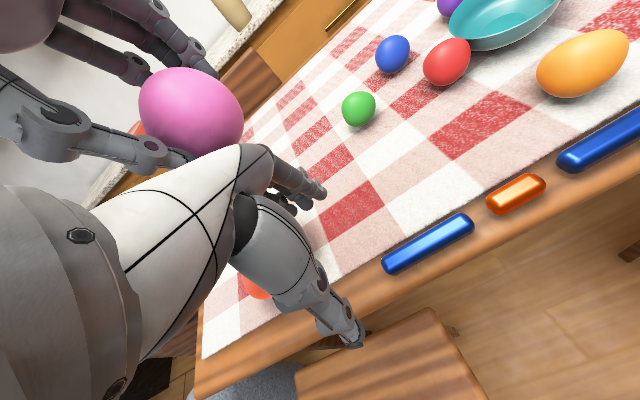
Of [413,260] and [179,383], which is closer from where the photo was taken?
[413,260]

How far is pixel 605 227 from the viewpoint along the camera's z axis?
731 mm

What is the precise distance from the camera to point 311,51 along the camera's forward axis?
1.194 m

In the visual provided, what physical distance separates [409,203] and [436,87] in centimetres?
23.9

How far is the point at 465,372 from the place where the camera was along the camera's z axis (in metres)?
0.426

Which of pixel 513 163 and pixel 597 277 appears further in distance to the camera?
pixel 597 277

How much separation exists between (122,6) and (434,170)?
0.373 meters

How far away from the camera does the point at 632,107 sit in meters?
0.257

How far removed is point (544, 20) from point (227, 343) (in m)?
0.745

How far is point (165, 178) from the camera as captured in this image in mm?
72

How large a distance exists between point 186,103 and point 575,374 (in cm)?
110.6

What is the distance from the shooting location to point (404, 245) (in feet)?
1.009

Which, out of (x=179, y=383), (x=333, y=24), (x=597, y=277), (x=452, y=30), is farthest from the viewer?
(x=179, y=383)

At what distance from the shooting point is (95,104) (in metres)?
1.414

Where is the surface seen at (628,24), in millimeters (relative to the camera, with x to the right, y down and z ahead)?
(394, -224, 287)

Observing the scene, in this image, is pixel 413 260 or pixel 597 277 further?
pixel 597 277

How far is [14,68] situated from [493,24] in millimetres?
2143

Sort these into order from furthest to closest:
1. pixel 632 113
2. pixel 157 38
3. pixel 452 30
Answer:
pixel 452 30 > pixel 632 113 > pixel 157 38

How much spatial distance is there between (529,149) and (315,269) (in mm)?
340

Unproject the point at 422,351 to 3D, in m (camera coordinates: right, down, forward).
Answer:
(0.217, 0.321, 0.475)

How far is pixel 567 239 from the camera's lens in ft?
2.520

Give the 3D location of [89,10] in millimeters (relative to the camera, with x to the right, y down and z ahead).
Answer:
(-139, -115, 136)

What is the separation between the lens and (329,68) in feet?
2.233
